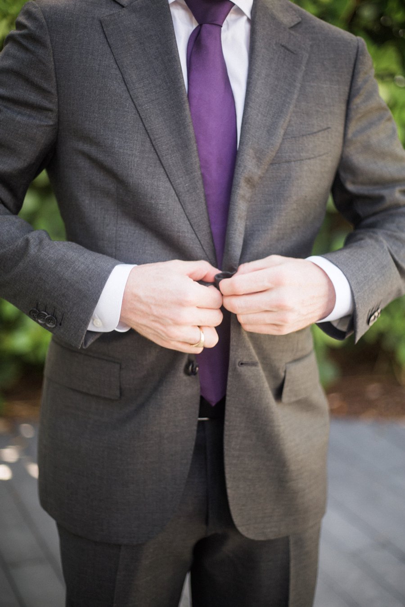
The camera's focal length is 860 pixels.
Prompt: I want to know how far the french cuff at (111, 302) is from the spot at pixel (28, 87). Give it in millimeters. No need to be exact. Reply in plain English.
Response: Looks like 275 mm.

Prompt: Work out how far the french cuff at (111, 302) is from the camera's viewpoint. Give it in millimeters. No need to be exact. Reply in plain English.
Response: Around 1020 mm.

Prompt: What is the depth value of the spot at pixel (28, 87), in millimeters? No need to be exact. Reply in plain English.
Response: That's 1028 mm.

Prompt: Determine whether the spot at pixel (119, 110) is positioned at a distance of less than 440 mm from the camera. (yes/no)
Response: No

